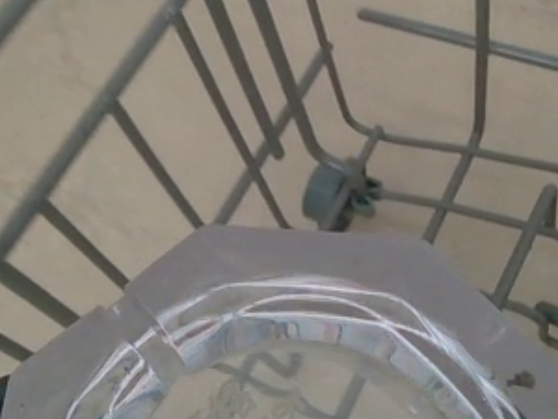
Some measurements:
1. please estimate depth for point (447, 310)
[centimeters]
Around 8.4 cm.
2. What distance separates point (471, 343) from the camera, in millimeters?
Around 81 mm.
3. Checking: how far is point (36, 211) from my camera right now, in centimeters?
Around 16.4 cm.
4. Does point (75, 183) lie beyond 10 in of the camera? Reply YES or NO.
YES.
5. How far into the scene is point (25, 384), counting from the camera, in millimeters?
Around 85 mm.
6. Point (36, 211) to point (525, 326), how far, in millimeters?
Around 202 mm.
